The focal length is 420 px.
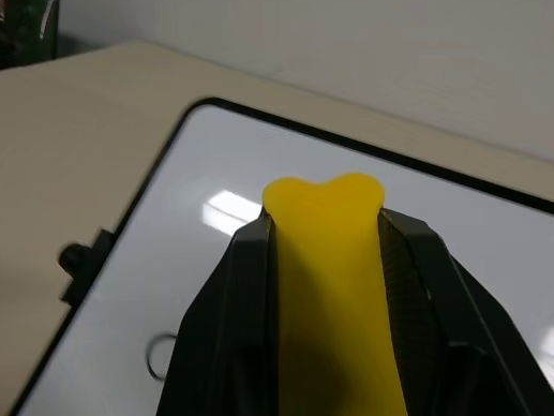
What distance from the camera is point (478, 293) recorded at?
0.070 meters

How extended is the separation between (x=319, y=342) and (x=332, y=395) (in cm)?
1.1

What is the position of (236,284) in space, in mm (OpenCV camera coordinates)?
(-7, 13, 70)

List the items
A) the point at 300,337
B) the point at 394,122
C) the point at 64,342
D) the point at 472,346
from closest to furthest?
the point at 472,346 → the point at 300,337 → the point at 64,342 → the point at 394,122

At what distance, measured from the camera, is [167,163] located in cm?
17.7

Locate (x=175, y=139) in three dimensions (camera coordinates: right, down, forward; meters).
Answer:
(-0.043, -0.029, 0.177)

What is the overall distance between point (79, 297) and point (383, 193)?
0.424ft

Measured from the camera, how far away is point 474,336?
6.2 centimetres

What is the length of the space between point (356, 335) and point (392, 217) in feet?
0.086

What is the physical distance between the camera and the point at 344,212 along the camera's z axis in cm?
9.9

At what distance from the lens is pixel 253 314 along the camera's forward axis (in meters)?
0.065

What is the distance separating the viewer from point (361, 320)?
90 mm

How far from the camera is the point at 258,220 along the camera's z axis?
0.099m

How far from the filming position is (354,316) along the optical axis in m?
0.091

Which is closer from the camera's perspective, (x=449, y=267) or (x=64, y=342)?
(x=449, y=267)

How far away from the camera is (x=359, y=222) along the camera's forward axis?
98mm

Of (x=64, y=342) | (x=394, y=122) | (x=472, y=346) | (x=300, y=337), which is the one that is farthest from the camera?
(x=394, y=122)

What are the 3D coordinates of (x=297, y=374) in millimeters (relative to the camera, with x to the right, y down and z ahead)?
(4, 35, 91)

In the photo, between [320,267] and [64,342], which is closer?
[320,267]

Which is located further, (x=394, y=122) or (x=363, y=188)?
(x=394, y=122)

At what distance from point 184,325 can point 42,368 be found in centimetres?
13.0

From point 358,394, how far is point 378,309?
1.8 centimetres

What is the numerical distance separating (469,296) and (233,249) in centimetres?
4.2
